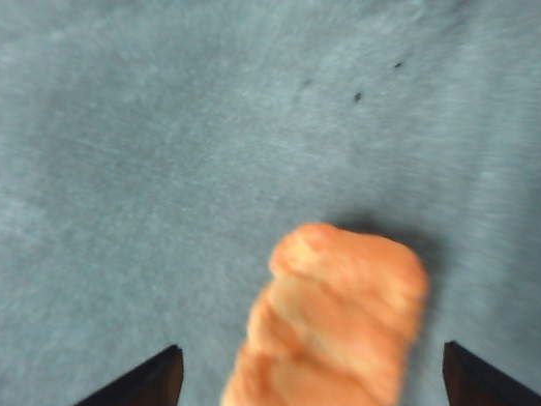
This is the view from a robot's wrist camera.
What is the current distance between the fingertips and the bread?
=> Approximately 2.8 cm.
